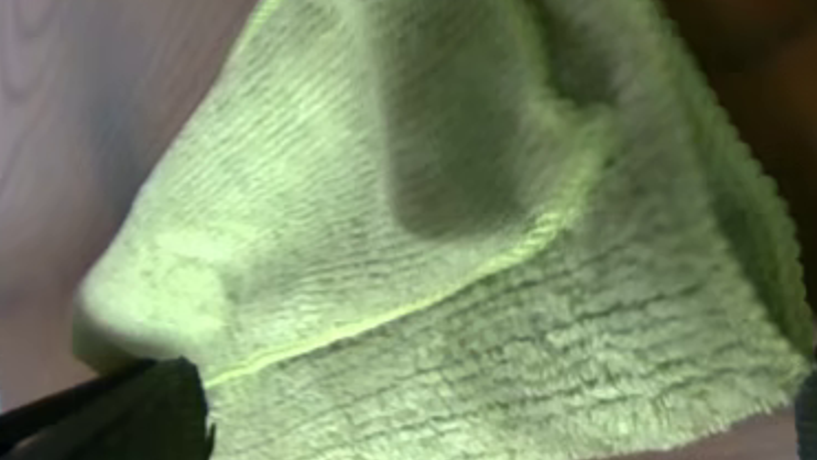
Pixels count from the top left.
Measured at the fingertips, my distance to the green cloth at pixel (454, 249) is 31 millimeters.
